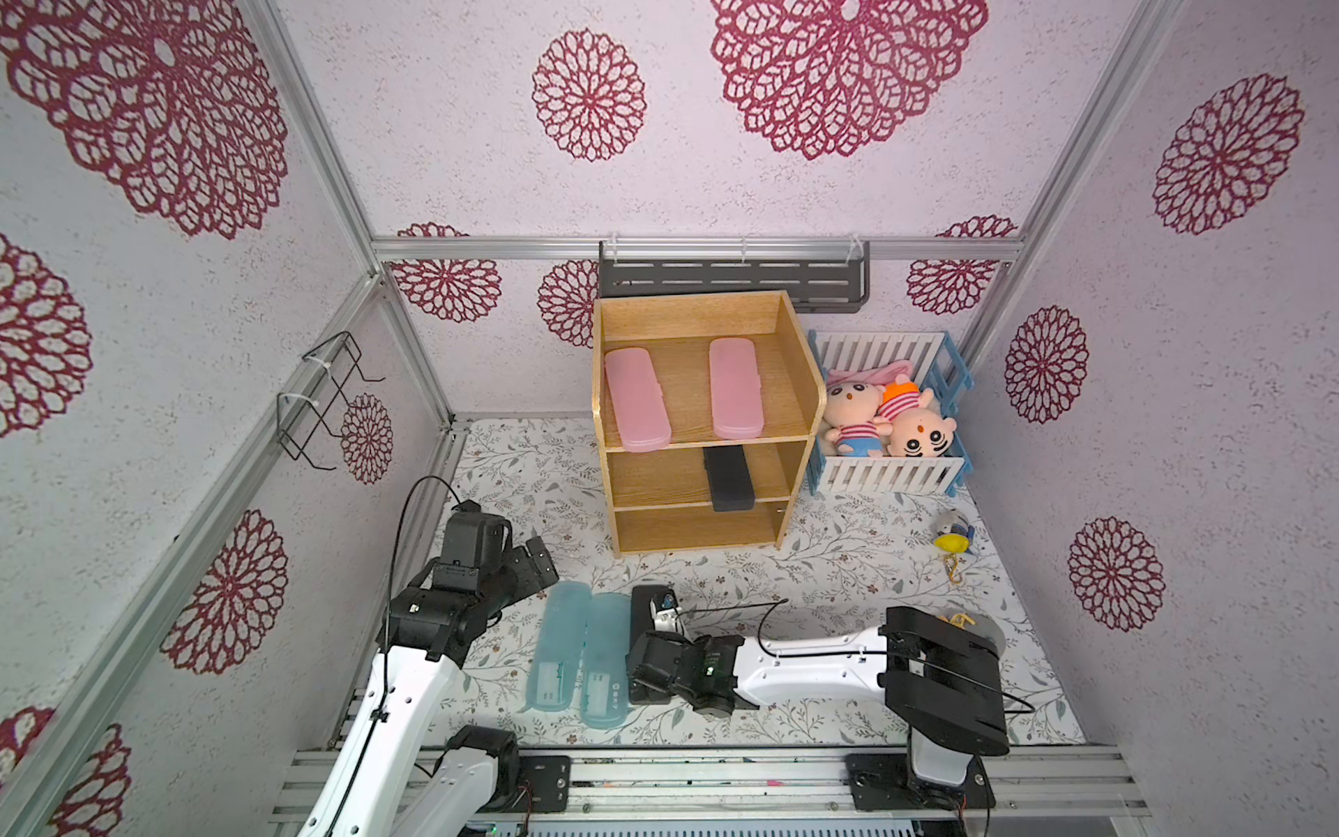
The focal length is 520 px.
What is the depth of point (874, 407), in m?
1.065
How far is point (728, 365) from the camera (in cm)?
84.8
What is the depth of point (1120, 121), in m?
0.773
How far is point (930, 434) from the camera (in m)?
1.017
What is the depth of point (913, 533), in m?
1.032
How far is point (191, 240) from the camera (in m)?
0.609
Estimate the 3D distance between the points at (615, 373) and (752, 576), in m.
0.456
